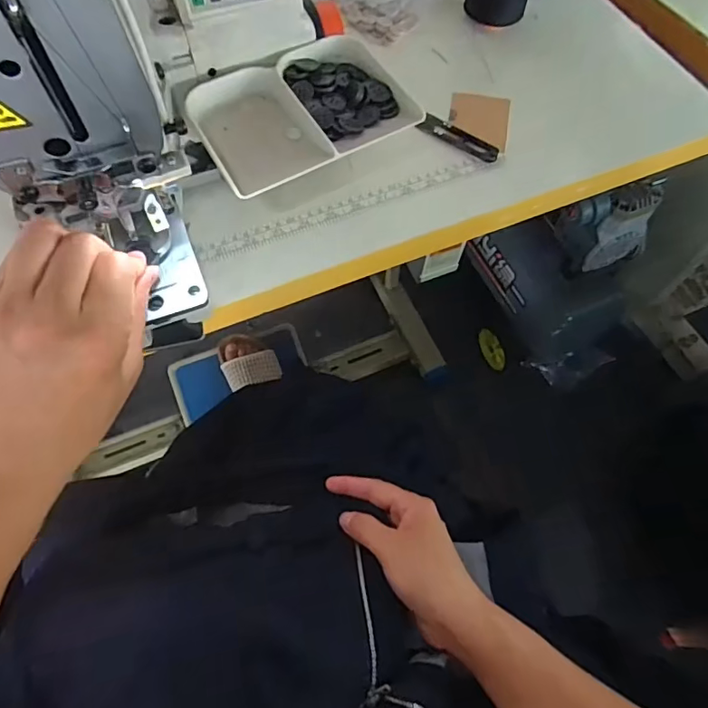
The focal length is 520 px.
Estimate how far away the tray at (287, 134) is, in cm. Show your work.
Edge pixels: (207, 152), (387, 72)
True size ≈ 15.6 cm
Apparent size = sqrt((387 - 207)^2 + (152 - 72)^2) = 197 px
Depth = focal length * true size / apparent size = 520 * 15.6 / 197 = 41.2 cm
